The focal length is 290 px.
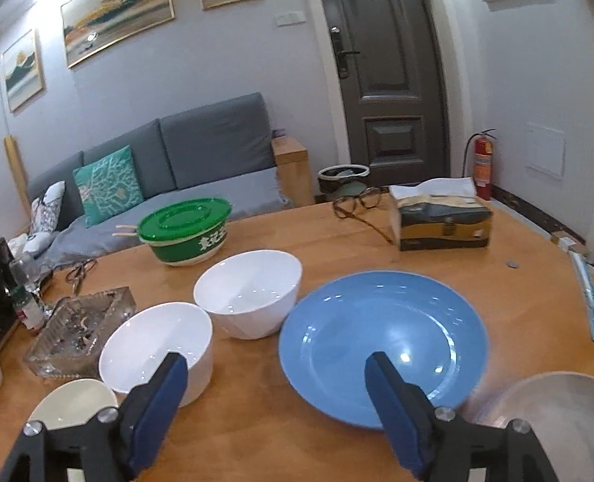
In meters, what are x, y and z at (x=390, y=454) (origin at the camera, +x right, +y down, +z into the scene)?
(0.073, 0.154, 0.162)

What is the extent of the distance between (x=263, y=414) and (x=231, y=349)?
94 mm

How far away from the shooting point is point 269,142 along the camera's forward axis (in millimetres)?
1563

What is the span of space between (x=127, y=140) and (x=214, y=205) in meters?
1.371

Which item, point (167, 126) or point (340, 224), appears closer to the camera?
point (340, 224)

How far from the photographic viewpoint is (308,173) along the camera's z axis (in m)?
1.058

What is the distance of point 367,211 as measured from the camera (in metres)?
0.571

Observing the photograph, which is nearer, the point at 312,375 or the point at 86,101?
the point at 312,375

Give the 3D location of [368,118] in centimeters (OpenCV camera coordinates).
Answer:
(51.4, -87.9, 189.1)

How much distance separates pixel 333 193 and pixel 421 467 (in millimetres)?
1483

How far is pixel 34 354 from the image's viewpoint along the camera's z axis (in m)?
0.252

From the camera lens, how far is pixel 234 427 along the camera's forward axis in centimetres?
20.3

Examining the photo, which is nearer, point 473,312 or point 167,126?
point 473,312

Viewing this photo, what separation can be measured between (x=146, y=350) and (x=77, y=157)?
6.095 ft

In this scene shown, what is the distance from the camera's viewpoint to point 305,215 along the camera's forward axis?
1.966ft

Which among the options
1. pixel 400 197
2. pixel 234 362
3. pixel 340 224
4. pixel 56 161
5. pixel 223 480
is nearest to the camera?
pixel 223 480

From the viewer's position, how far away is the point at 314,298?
30.7cm

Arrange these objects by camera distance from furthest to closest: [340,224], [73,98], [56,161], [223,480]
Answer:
[56,161], [73,98], [340,224], [223,480]

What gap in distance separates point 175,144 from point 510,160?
2112 mm

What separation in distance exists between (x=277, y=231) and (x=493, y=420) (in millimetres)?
471

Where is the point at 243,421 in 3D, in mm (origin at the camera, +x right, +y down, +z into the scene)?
(-44, 152, 207)

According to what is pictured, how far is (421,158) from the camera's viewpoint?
2.052 metres

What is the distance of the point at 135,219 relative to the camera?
4.073 feet
